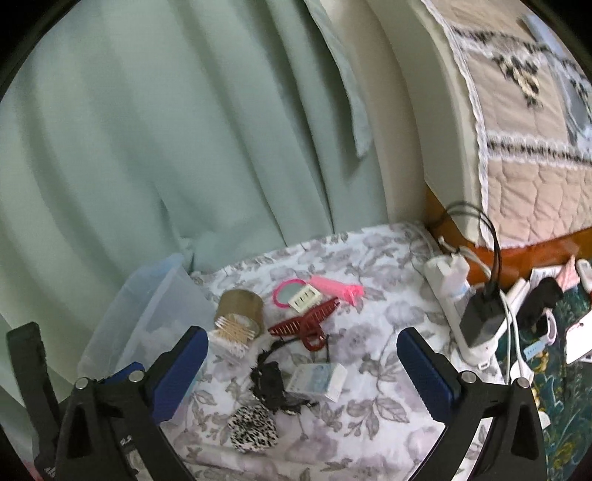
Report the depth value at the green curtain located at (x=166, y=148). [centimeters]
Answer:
~34.9 cm
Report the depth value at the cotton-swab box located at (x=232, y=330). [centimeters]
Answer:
~35.6 cm
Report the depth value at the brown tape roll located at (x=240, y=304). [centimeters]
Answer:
~35.3 cm
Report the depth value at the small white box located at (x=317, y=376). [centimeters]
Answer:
~24.8 cm
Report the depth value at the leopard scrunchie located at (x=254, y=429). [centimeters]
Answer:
~21.2 cm
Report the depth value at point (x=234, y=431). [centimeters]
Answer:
~22.8 cm
